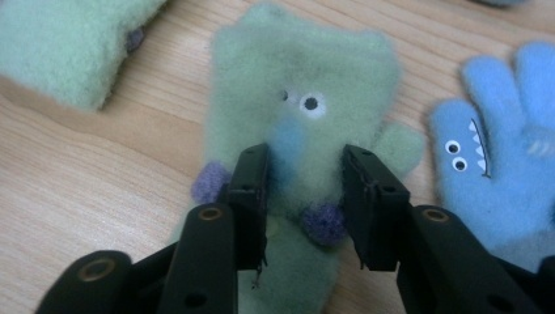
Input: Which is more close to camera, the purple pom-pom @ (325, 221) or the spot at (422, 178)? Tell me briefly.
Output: The purple pom-pom @ (325, 221) is in front.
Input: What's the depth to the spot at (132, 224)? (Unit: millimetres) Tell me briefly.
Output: About 114mm.
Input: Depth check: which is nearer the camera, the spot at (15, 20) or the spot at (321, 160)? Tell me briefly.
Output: That would be the spot at (321, 160).
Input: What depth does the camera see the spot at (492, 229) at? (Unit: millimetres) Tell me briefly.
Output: Estimated at 100mm.
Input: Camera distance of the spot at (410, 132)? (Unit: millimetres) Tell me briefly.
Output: About 114mm.
